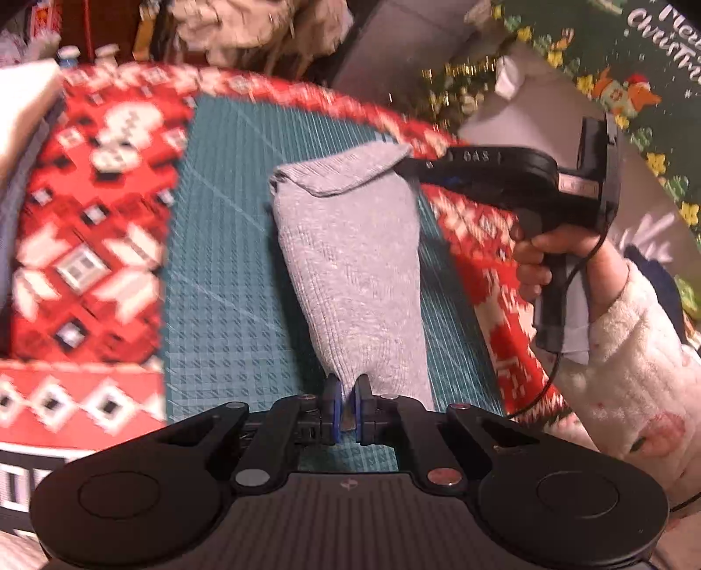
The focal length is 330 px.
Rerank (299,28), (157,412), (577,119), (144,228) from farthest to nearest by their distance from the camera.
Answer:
(577,119) → (299,28) → (144,228) → (157,412)

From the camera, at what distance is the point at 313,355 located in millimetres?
234

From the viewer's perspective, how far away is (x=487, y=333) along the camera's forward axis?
33.7 cm

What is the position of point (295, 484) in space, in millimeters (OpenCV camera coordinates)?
(-11, 37, 60)

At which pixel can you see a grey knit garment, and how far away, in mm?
(350, 262), 208 mm

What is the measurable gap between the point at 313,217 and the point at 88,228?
18.3 cm

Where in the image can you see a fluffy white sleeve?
[626, 376]

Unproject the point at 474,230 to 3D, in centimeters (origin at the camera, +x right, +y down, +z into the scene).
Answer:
(17.5, -10.8, 43.0)

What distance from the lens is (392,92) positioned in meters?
1.513

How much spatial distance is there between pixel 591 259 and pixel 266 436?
261 millimetres

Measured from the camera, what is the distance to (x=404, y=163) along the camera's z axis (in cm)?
27.8

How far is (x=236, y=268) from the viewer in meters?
0.238

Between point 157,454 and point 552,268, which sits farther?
point 552,268

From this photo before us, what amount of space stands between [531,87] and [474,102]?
12.11 inches

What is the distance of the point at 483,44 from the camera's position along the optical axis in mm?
1139

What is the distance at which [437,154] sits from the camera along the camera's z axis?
19.86 inches

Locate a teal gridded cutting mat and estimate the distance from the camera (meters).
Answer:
(228,272), 0.233 meters

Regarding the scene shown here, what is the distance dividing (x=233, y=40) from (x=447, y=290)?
94.8cm

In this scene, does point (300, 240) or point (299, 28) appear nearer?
point (300, 240)

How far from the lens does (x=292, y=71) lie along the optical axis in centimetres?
136.7
